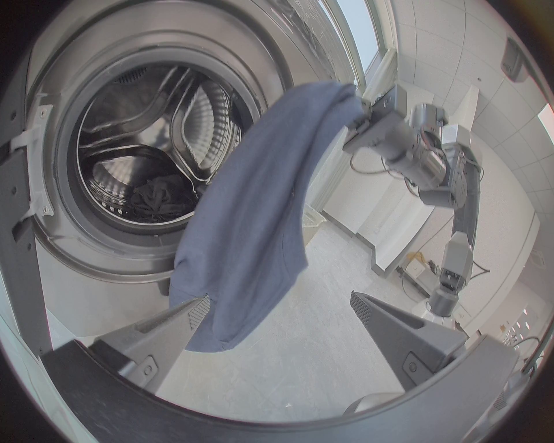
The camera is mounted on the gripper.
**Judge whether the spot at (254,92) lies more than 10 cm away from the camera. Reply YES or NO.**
YES

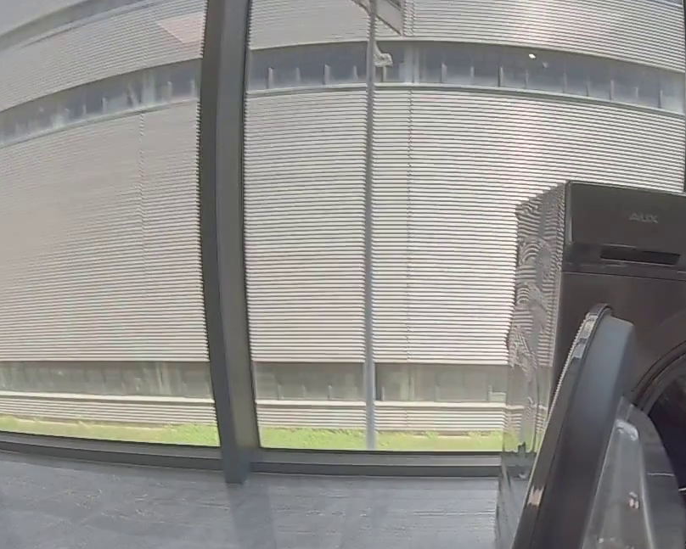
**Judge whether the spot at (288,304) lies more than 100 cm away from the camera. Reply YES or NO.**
YES

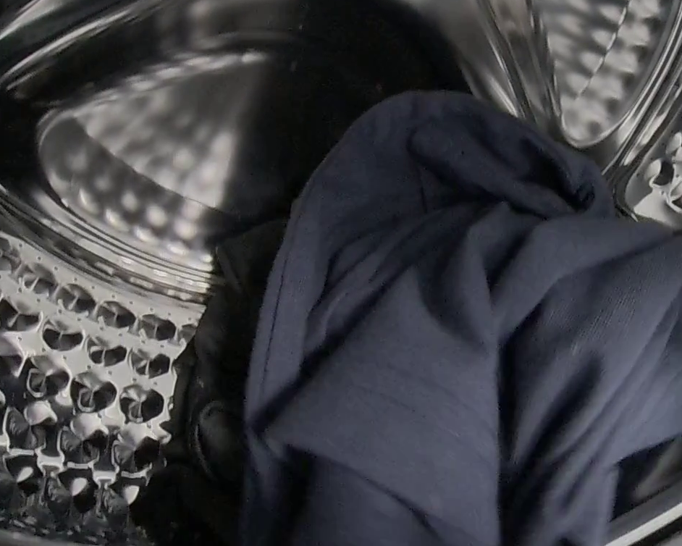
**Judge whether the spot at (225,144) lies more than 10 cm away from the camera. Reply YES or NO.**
YES

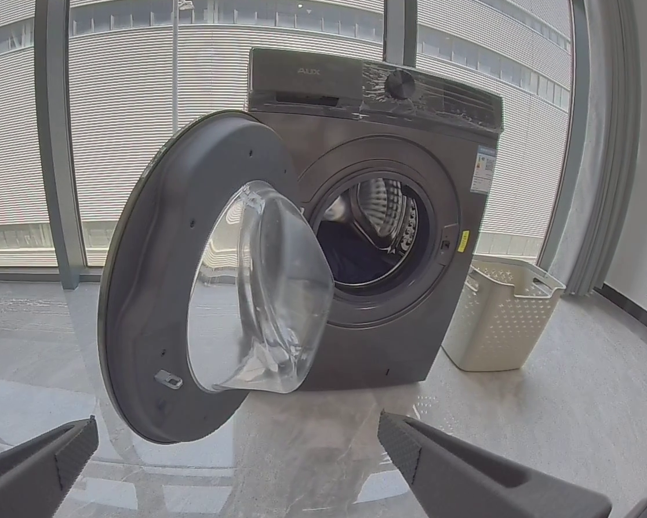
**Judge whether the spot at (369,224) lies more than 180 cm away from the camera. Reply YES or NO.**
NO

